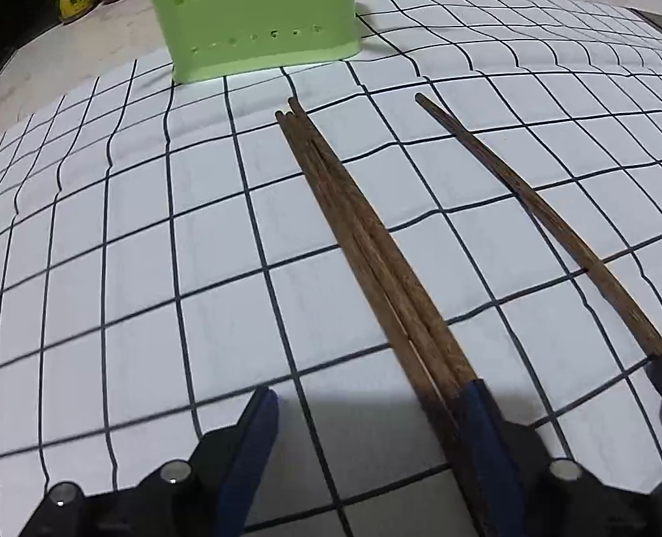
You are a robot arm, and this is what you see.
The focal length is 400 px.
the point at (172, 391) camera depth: 5 inches
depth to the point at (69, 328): 6 inches
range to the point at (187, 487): 3 inches
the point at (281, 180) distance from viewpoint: 7 inches
